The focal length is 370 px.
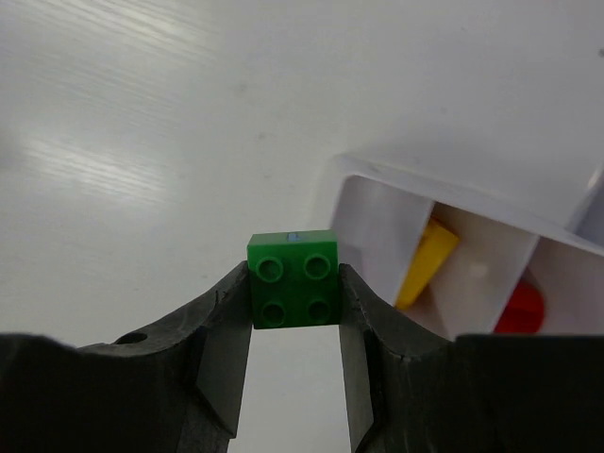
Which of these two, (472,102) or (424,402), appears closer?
(424,402)

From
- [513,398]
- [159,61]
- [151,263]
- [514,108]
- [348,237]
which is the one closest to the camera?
[513,398]

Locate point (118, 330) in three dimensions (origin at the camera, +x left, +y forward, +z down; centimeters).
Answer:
(16.9, 32.6, 9.4)

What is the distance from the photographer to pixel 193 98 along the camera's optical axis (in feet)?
0.872

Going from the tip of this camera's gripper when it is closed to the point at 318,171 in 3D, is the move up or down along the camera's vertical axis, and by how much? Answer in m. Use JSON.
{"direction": "up", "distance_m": 0.060}

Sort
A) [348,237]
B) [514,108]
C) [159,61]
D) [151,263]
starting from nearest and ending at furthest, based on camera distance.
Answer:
[348,237] → [159,61] → [514,108] → [151,263]

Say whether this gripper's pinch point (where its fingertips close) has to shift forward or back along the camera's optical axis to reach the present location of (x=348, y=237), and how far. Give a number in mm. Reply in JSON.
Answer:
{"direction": "forward", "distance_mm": 86}

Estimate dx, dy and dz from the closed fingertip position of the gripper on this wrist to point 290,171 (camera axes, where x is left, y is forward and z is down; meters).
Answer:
(0.010, 0.138, -0.059)

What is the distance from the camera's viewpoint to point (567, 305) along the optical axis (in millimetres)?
222

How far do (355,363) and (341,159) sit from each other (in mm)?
218

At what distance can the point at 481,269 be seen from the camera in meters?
0.238

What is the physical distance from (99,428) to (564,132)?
13.61 inches

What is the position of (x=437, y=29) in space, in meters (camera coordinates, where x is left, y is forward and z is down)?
(-0.090, 0.259, -0.137)

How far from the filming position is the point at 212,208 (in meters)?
0.293

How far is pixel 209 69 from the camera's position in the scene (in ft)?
0.854

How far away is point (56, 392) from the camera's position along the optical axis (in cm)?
3.8

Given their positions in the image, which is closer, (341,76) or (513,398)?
(513,398)

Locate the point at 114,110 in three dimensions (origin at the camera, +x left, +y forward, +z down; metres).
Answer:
(0.141, 0.266, -0.082)

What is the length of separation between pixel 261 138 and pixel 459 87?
0.496 ft

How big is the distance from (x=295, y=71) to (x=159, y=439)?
249mm

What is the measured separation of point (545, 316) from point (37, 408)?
269 millimetres

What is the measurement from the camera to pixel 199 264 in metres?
0.309

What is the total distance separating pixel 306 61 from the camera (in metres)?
0.262

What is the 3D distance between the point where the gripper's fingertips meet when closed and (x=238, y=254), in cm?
16.7

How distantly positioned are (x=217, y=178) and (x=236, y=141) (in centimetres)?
3.3

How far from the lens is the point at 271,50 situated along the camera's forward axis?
258mm

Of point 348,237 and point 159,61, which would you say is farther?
point 159,61
